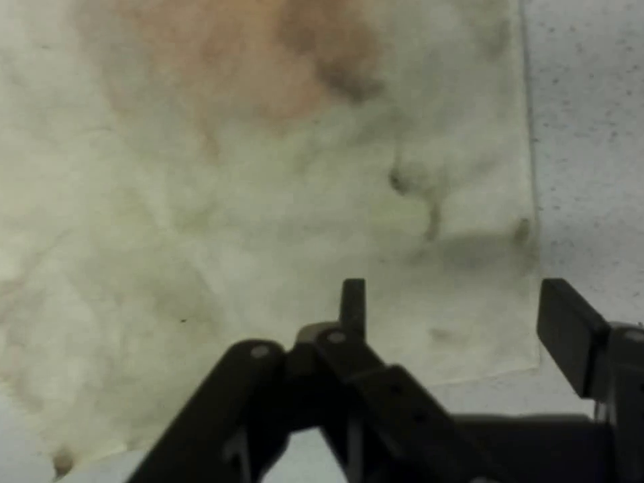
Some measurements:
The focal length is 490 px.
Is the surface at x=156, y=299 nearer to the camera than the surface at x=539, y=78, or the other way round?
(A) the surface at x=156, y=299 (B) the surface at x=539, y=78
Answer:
B
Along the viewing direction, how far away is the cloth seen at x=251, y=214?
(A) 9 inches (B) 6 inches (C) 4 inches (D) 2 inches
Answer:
A
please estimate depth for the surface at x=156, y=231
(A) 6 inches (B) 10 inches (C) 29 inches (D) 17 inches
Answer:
B
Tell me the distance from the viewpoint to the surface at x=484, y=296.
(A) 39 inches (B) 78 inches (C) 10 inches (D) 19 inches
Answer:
C
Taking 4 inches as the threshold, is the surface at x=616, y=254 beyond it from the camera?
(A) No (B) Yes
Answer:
B
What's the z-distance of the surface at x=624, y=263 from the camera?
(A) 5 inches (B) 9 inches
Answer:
B
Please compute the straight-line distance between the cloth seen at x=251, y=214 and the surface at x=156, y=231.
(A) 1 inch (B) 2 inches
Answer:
B
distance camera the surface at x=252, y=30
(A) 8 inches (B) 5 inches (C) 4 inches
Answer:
A
